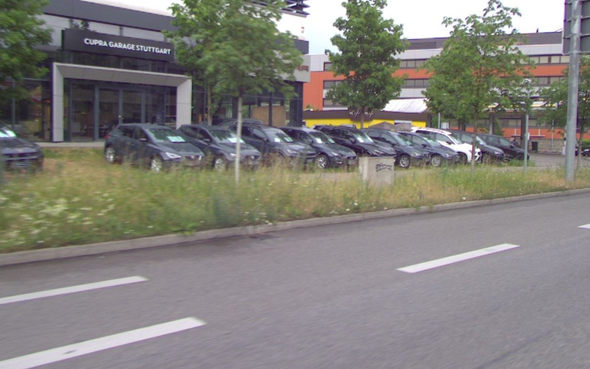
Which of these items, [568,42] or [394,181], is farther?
[568,42]

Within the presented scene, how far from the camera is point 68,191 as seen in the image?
8.27 meters

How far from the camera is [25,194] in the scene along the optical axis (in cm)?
789

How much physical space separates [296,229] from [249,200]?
121 cm

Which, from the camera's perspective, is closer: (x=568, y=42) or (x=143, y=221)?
(x=143, y=221)

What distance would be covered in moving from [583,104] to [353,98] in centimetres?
1042

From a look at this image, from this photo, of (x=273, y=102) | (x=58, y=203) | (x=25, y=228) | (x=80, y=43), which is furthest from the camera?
(x=273, y=102)

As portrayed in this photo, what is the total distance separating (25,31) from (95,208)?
10141 mm

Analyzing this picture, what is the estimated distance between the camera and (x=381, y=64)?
1053 inches

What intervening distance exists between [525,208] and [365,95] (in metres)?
15.4

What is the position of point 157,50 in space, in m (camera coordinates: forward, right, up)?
(27.47, -7.60, 7.09)

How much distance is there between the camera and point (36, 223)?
7275mm

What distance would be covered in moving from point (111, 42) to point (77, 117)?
1955 cm

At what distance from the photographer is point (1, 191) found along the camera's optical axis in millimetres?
7797

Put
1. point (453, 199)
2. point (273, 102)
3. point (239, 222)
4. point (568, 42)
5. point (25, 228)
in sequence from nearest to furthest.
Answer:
point (25, 228) < point (239, 222) < point (453, 199) < point (568, 42) < point (273, 102)

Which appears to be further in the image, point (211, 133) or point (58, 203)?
point (211, 133)

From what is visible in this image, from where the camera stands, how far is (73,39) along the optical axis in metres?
24.5

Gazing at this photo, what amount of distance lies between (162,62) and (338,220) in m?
21.1

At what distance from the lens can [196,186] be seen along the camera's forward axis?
9.59 m

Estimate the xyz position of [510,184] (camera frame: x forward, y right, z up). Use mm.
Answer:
(16896, 6919, 15)

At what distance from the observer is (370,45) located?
26.5 m

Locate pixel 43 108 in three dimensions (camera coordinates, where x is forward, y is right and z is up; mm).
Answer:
(24334, -12319, 3566)

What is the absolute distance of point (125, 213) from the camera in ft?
26.9
